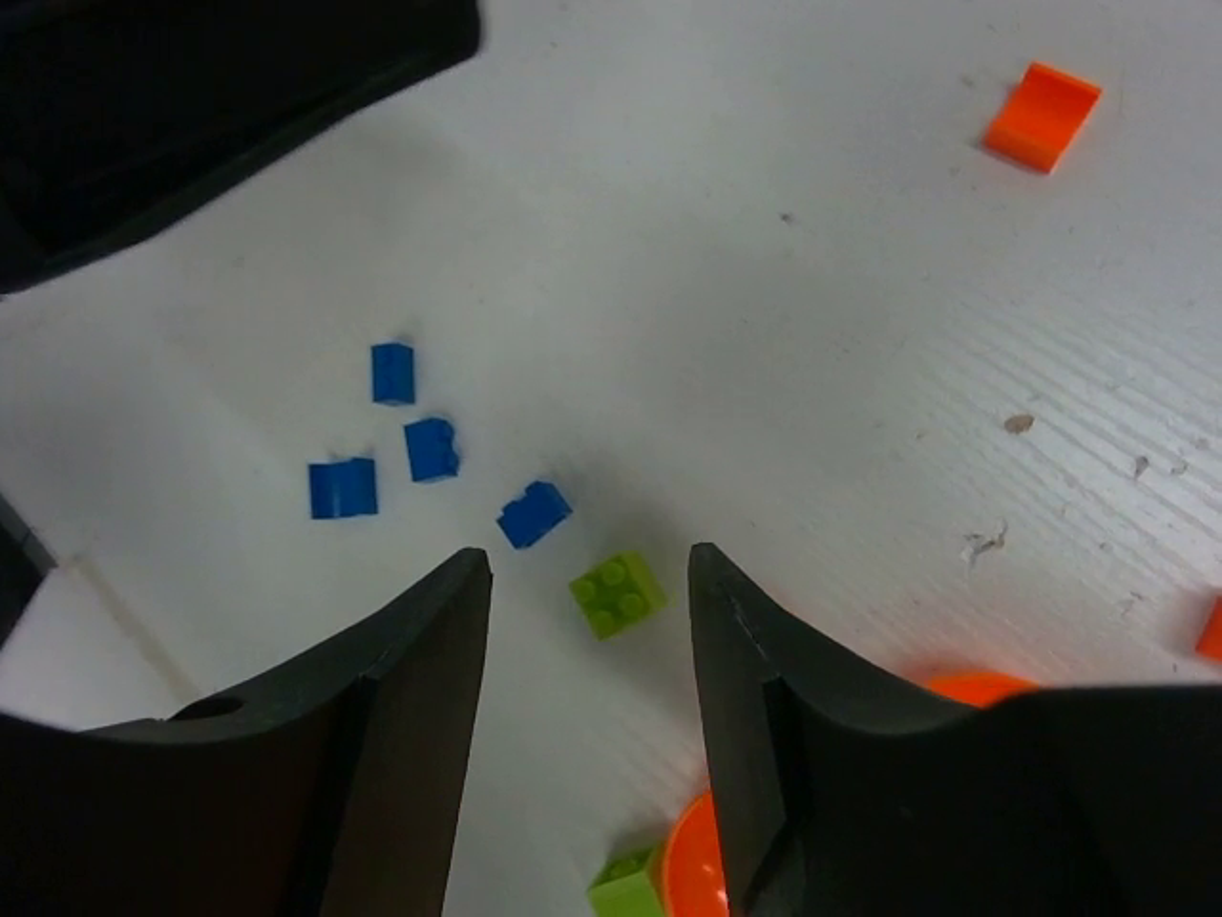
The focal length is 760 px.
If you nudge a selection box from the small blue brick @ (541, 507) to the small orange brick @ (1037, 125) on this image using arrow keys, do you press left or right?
right
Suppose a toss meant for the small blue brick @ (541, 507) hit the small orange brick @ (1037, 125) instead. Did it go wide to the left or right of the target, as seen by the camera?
right
